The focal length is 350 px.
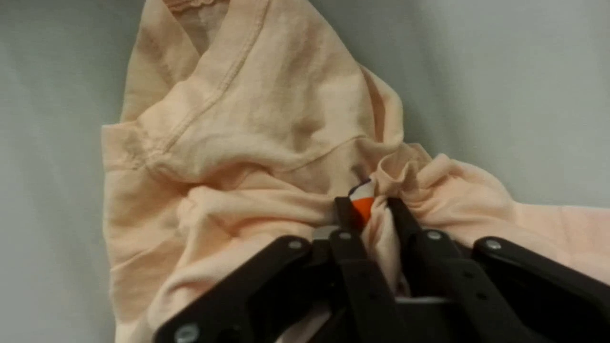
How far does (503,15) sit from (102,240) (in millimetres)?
234

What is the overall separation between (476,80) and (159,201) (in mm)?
175

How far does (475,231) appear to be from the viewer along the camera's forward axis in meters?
0.148

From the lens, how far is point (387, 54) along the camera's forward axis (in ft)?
0.636

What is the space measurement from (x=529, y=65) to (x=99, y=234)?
233 millimetres

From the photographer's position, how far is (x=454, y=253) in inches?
4.54

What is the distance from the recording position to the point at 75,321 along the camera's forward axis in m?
0.173

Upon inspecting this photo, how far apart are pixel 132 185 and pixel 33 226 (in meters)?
0.063

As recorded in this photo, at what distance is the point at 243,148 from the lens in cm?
16.0

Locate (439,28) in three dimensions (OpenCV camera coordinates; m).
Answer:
(0.074, -0.081, 0.195)

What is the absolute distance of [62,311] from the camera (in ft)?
0.565

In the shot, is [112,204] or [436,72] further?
[436,72]

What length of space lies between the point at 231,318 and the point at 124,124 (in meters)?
0.115

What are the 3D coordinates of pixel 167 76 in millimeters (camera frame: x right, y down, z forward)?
(-70, -48, 175)

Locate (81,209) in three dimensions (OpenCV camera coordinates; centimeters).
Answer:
(-11.4, 1.8, 17.7)

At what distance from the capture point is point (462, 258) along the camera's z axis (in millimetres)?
108

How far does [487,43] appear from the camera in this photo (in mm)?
183

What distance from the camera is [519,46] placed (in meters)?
0.176

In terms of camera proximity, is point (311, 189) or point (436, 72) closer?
point (311, 189)

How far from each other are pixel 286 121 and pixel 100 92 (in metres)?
0.095
